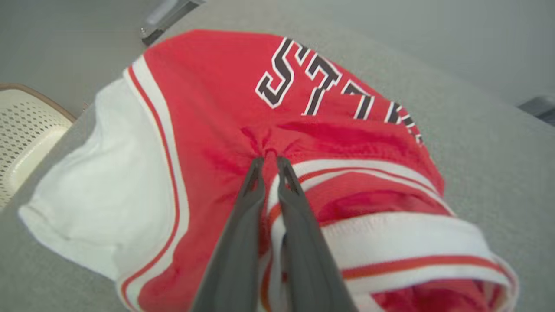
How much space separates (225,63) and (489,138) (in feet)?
0.81

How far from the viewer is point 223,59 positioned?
0.18m

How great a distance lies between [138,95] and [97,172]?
65 millimetres

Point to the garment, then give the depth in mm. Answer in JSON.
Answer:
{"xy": [204, 99], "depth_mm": 164}

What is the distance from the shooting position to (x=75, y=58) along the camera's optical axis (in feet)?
2.26

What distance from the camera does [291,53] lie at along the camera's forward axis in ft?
0.59

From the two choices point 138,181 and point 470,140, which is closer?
point 138,181

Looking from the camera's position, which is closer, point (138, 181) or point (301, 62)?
point (138, 181)

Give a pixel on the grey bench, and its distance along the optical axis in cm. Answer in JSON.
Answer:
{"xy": [477, 143], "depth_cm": 18.4}

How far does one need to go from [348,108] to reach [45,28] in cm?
119.1

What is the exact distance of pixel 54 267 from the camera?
0.14m

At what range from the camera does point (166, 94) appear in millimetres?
164

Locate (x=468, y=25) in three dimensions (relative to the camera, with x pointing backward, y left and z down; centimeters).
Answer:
(-35.1, -33.3, -22.2)

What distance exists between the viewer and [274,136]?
0.15 meters

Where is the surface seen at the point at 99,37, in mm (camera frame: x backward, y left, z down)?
(-729, 637, -411)

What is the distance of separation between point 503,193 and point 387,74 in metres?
0.14

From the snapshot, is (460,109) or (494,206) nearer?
(494,206)

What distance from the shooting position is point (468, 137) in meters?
0.19

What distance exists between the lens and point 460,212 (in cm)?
15.5
